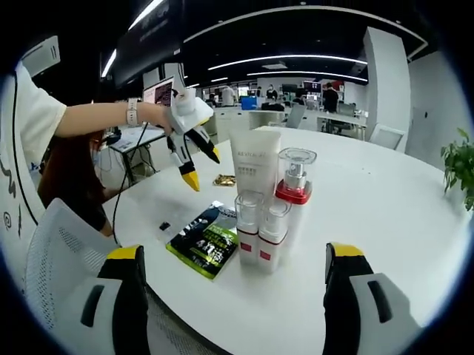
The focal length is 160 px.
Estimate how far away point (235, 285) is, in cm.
18.3
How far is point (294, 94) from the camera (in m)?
4.14
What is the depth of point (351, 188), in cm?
35.4
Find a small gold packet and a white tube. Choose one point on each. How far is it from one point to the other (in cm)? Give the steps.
Small gold packet: pixel (223, 180), depth: about 45.3 cm
White tube: pixel (255, 148), depth: about 16.5 cm
Offset across the image: about 6.8 cm
Depth offset = 45.3 - 16.5 = 28.8 cm
Total distance = sqrt(offset across the image^2 + depth offset^2) = sqrt(6.8^2 + 28.8^2) = 29.6 cm
